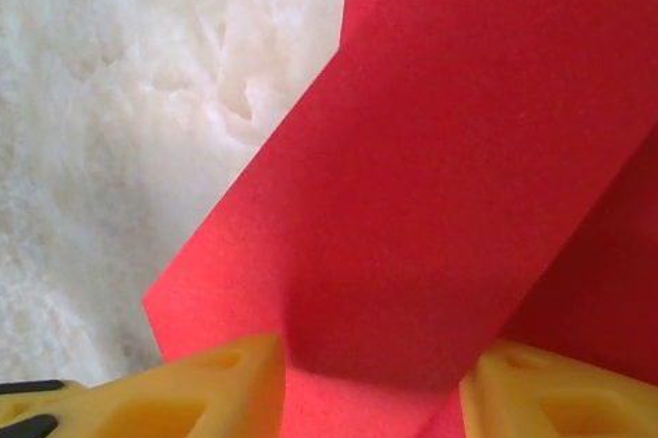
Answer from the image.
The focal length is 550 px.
How far is the red paper at column 458, row 139 laterally from where the fingertips are?
Right 0.011 meters
Determine the vertical component, in the gripper camera image, of the red paper at column 458, row 139's offset from the gripper's pointing line.
1: down 0.042 meters
2: up 0.042 meters
2
Work out how far the red paper at column 458, row 139 is from the camera's viewpoint.
1: 0.073 meters
2: 0.126 meters
3: 0.042 meters
1
